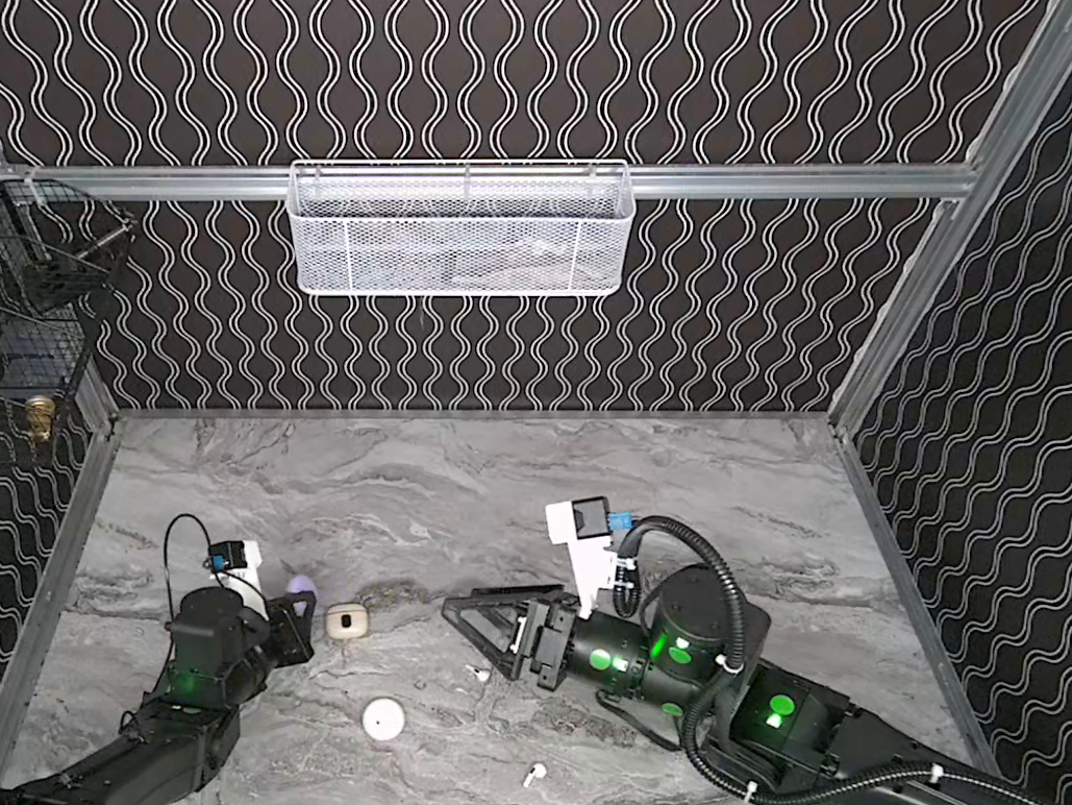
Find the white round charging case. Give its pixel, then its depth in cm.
(382, 718), 90.1 cm
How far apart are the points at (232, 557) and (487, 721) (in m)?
0.359
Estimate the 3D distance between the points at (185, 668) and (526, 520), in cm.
55.6
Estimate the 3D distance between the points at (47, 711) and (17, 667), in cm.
13.1
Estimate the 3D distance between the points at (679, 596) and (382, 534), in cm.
62.3
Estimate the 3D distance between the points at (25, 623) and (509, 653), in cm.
77.8
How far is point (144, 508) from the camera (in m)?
1.129
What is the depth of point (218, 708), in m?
0.706
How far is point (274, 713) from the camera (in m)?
0.924
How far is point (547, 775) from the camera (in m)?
0.875
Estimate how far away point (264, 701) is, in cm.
93.9
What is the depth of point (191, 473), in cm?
115.8
